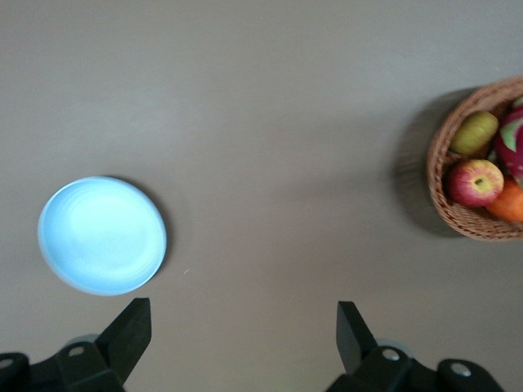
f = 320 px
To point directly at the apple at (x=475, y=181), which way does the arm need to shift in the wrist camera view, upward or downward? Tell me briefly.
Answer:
Go up.
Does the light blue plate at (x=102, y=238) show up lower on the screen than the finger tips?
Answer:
No.
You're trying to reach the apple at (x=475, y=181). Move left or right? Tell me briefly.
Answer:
My answer: right.
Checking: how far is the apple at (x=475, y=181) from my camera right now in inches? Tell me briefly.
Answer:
Depth: 18.2 in.
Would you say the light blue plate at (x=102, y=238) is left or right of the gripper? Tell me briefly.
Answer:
The answer is left.
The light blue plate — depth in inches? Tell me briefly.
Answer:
The camera is 20.7 in from the light blue plate.
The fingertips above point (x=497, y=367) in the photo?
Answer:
Yes.
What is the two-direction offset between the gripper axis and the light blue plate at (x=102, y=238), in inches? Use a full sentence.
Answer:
The gripper should go 10.2 in to the left and 1.4 in down.
